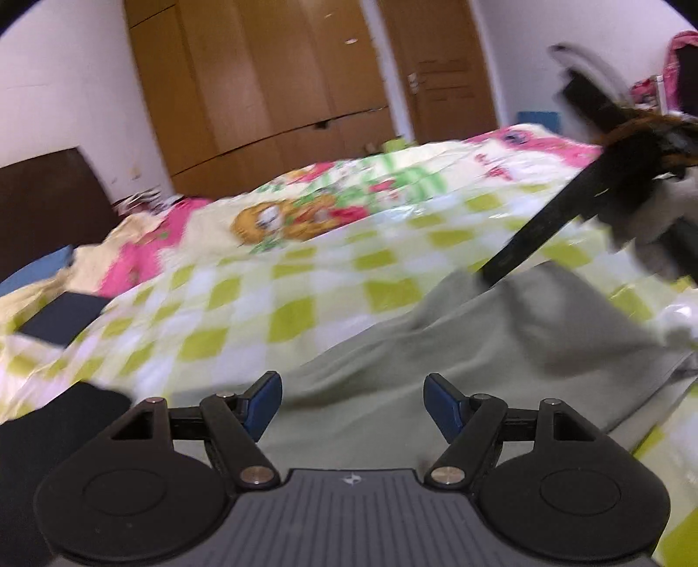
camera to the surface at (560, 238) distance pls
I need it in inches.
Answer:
Looks like 14.0 in.
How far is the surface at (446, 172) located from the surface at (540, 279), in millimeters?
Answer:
Roughly 462 mm.
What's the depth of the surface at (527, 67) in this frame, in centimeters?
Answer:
I'd say 182.5 cm.
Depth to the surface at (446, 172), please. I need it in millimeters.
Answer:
Looks like 660 mm.
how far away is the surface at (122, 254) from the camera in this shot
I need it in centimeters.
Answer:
72.7 cm or so.
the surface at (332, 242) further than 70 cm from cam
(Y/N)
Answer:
N.
